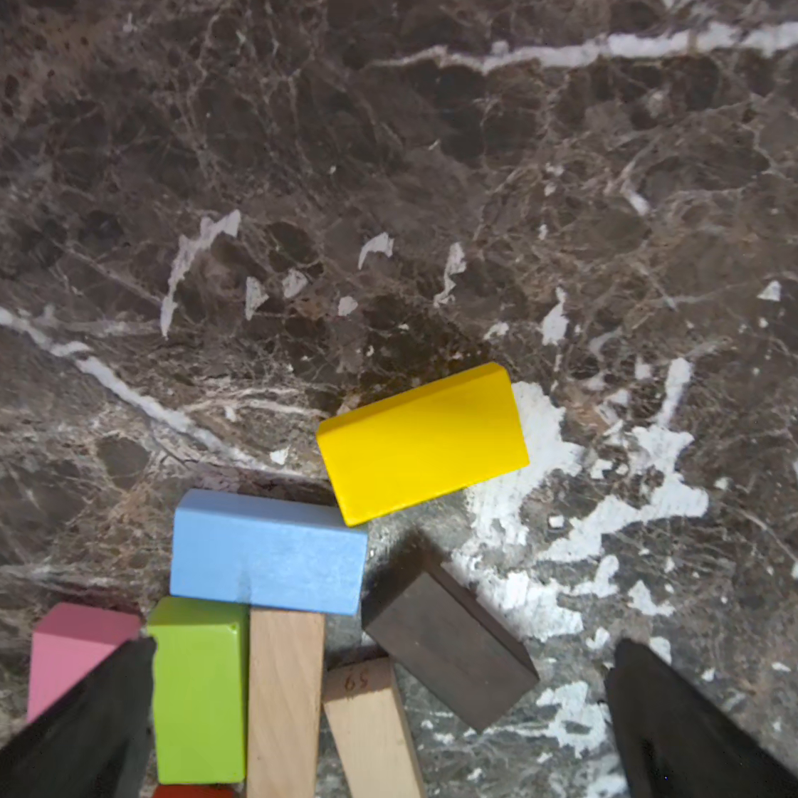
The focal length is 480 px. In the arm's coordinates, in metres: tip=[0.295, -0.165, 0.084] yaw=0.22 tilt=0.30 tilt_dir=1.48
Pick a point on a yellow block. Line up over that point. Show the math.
Yellow block: pixel (437, 438)
Going straight down, the gripper lands at: (365, 532)
Offset right in the image ≈ 0.022 m
Offset up in the image ≈ 0.029 m
Image right, in the arm's axes = (cos(yaw), sin(yaw)) = (cos(0.22), sin(0.22)) = (0.976, 0.218)
Image up, in the arm's axes = (-sin(yaw), cos(yaw)) = (-0.218, 0.976)
Move = offset right × image right + offset up × image up = 0.022 × (0.976, 0.218) + 0.029 × (-0.218, 0.976) = (0.015, 0.033) m
Goal = tip + move = (0.295, -0.165) + (0.015, 0.033) = (0.310, -0.132) m
Distance to move = √(0.015² + 0.033²) = 0.036 m
Lined up before moving (within 0.02 m)? 0.036 ≥ 0.02, so no
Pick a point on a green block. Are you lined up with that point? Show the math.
Green block: pixel (200, 631)
Going straight down, the gripper lands at: (365, 532)
Offset right in the image ≈ -0.054 m
Offset up in the image ≈ -0.031 m
Image right, in the arm's axes = (cos(yaw), sin(yaw)) = (cos(0.22), sin(0.22)) = (0.976, 0.218)
Image up, in the arm's axes = (-sin(yaw), cos(yaw)) = (-0.218, 0.976)
Move = offset right × image right + offset up × image up = -0.054 × (0.976, 0.218) + (-0.031) × (-0.218, 0.976) = (-0.046, -0.042) m
Goal = tip + move = (0.295, -0.165) + (-0.046, -0.042) = (0.249, -0.207) m
Distance to move = √((-0.046)² + (-0.042)²) = 0.062 m
Lined up (within 0.02 m)? 0.062 ≥ 0.02, so no
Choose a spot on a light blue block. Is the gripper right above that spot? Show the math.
Light blue block: pixel (262, 551)
Going straight down, the gripper lands at: (365, 532)
Offset right in the image ≈ -0.033 m
Offset up in the image ≈ -0.005 m
Image right, in the arm's axes = (cos(yaw), sin(yaw)) = (cos(0.22), sin(0.22)) = (0.976, 0.218)
Image up, in the arm's axes = (-sin(yaw), cos(yaw)) = (-0.218, 0.976)
Move = offset right × image right + offset up × image up = -0.033 × (0.976, 0.218) + (-0.005) × (-0.218, 0.976) = (-0.031, -0.012) m
Goal = tip + move = (0.295, -0.165) + (-0.031, -0.012) = (0.264, -0.177) m
Distance to move = √((-0.031)² + (-0.012)²) = 0.033 m
Lined up (within 0.02 m)? 0.033 ≥ 0.02, so no
